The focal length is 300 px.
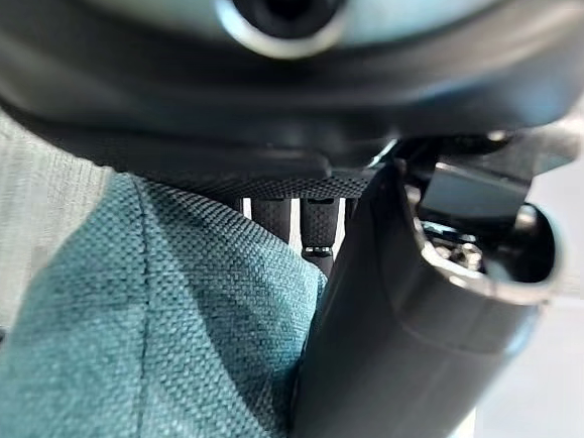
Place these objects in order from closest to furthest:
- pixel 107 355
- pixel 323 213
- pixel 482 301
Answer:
pixel 482 301, pixel 107 355, pixel 323 213

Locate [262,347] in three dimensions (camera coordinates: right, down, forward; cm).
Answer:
(-0.8, 3.5, 8.1)

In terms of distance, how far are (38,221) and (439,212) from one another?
687mm

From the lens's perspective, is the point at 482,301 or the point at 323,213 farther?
the point at 323,213

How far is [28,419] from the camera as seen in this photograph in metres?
0.064

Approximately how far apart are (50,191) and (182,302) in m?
0.633

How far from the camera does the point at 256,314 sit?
0.082 m

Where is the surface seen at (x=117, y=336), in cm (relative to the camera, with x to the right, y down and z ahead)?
(-4.1, 2.8, 7.3)

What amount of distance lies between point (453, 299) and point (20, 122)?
0.090 m

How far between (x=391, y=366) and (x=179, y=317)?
2.09 inches

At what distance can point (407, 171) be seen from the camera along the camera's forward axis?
2.44 inches

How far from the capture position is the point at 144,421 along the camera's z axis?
0.224 ft

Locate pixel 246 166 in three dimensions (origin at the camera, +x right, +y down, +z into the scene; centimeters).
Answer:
(-1.0, -1.1, 6.7)

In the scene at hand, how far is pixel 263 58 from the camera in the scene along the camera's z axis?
2.04 inches

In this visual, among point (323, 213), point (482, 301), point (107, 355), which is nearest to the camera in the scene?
point (482, 301)

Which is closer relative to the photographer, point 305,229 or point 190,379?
point 190,379

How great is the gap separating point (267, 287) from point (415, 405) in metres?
0.045

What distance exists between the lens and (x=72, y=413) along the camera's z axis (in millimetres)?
65

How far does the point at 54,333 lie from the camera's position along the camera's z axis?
0.233 feet

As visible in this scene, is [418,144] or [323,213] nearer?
[418,144]

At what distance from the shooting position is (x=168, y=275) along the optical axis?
81mm

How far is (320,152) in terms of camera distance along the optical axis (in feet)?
0.213

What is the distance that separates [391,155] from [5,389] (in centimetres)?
10.0
